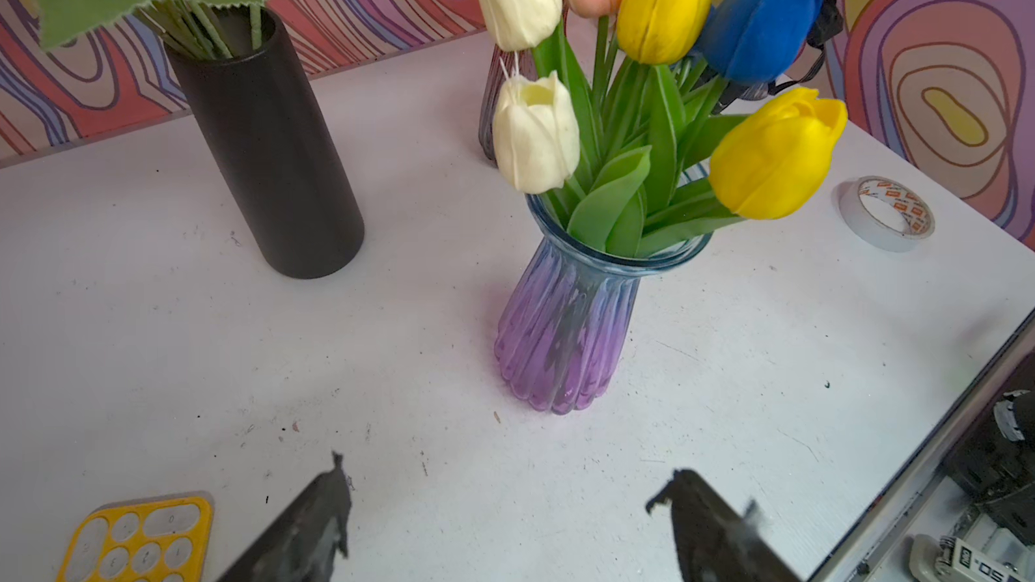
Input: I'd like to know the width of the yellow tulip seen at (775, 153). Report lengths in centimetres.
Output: 3.1 centimetres
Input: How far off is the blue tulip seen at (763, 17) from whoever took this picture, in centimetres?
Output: 14.7 centimetres
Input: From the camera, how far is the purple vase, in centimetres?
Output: 28.8 centimetres
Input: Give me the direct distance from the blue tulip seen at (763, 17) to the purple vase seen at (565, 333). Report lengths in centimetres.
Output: 19.4 centimetres
